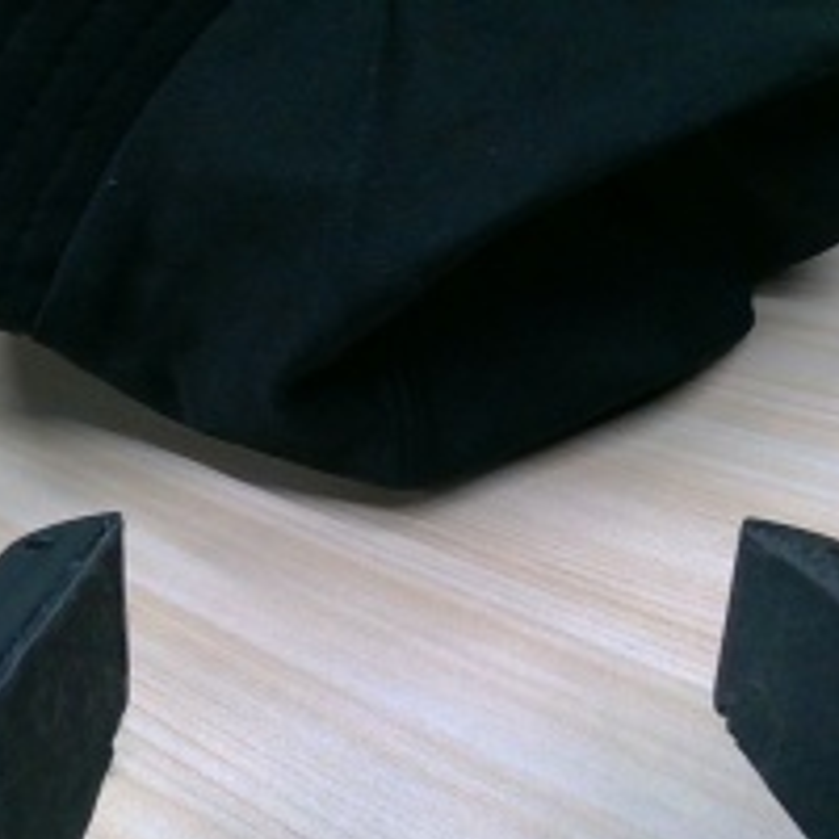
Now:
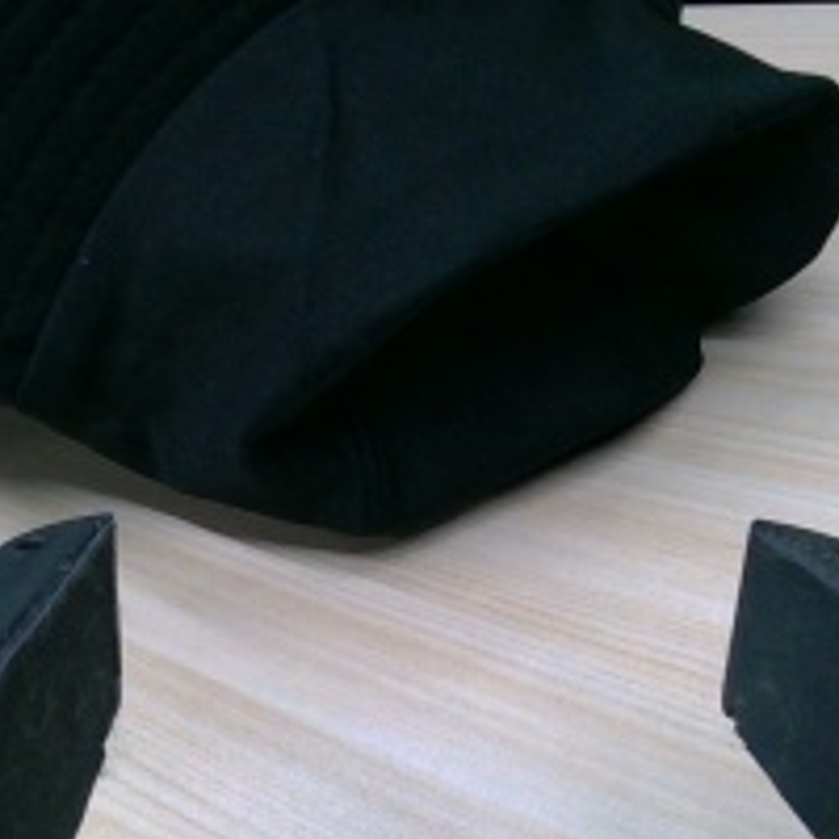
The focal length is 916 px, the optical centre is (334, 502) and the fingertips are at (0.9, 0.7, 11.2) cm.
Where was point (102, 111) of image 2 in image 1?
[137, 16]
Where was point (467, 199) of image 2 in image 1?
[531, 130]
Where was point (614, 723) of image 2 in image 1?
[657, 696]
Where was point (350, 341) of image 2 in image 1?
[399, 280]
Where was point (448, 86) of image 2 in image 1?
[515, 6]
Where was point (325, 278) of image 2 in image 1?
[373, 211]
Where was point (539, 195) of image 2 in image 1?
[606, 129]
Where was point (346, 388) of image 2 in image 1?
[386, 331]
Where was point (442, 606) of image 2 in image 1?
[476, 565]
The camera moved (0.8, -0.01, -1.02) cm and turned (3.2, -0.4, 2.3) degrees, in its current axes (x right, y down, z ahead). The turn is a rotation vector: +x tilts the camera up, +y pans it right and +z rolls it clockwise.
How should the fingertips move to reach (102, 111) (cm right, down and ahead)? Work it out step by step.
In image 1: (137, 16)
Lens distortion: small
Without the rotation = (137, 16) rotated by (-3.2, 0.4, -2.3) degrees = (131, 88)
Disparity in x = 131 - 102 = 29 px
Pixels from centre = 131 - 334 = -203 px
Depth = (focal length × move right - pixels from centre × move ahead) / disparity = (916 × 0.8 - (-203) × (-1.02)) / 29 = (732.8 - 207.06) / 29 = 525.74 / 29 = 18.1 cm
Right of the camera = (x - centre x) × depth / focal length = (102 - 334) × 18.1 / 916 = -4.6 cm
Down from the camera = (y - centre y) × depth / focal length = (111 - 502) × 18.1 / 916 = -7.7 cm
From the fingertips = (right, down, depth) - fingertips = (-4.6, -7.7, 18.1) - (0.9, 0.7, 11.2) = (-5.5, -8.4, 6.9) cm
If I closed now, would that point be between the fingertips? no
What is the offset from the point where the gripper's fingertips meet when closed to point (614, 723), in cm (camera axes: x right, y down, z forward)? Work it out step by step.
In image 1: (657, 696)
Lens distortion: small
Without the rotation = (657, 696) rotated by (-3.2, 0.4, -2.3) degrees = (677, 737)
Disparity in x = 677 - 614 = 63 px
Pixels from centre = 677 - 334 = 343 px
Depth = (focal length × move right - pixels from centre × move ahead) / disparity = (916 × 0.8 - 343 × (-1.02)) / 63 = (732.8 - (-349.86)) / 63 = 1082.66 / 63 = 17.2 cm
Right of the camera = (x - centre x) × depth / focal length = (614 - 334) × 17.2 / 916 = 5.3 cm
Down from the camera = (y - centre y) × depth / focal length = (723 - 502) × 17.2 / 916 = 4.1 cm
From the fingertips = (right, down, depth) - fingertips = (5.3, 4.1, 17.2) - (0.9, 0.7, 11.2) = (4.4, 3.4, 6.0) cm
If I closed now, would that point be between the fingertips? no
